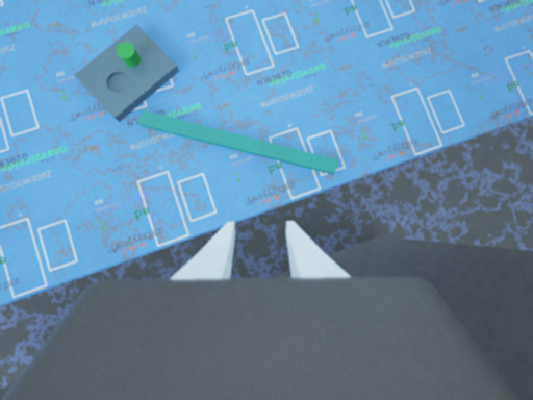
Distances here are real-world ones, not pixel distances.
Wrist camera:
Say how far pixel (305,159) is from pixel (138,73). 24.2 cm.
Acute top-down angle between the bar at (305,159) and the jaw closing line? 14°.
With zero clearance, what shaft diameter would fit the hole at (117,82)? 2.8 cm.
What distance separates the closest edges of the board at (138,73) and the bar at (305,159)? 1.3 cm.
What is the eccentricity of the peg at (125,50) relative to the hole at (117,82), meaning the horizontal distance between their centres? 3.5 cm.
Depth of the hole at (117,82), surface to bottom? 0.5 cm.
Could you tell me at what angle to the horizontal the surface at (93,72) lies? 0°.
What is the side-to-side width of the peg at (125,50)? 2.2 cm.
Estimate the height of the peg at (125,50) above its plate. 1.7 cm.
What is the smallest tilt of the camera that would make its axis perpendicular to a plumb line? 84°.
